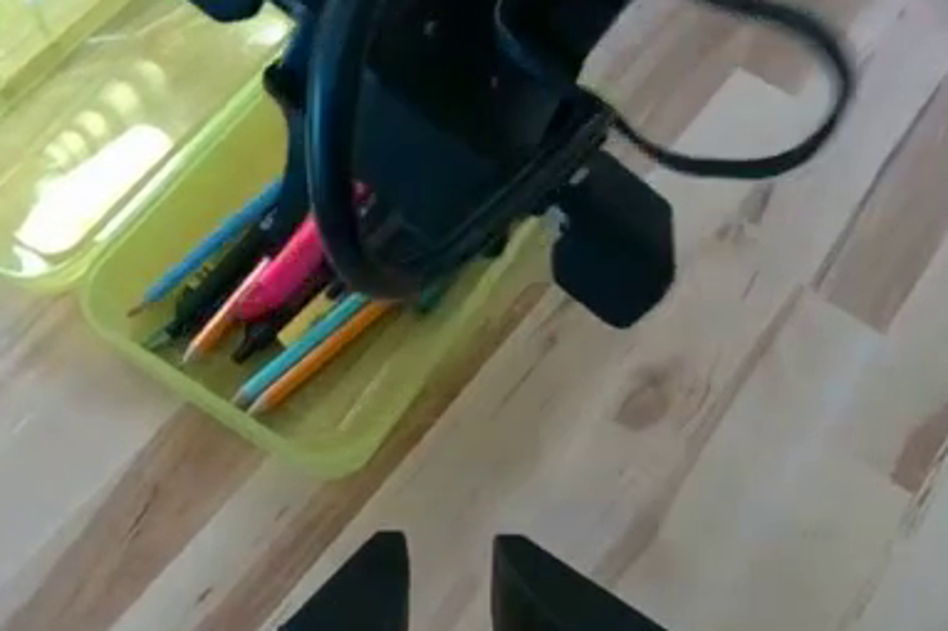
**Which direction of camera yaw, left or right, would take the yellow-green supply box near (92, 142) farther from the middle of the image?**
right

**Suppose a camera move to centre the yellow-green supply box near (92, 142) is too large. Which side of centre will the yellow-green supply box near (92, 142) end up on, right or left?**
right

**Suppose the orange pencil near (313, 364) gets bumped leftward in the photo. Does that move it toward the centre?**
no

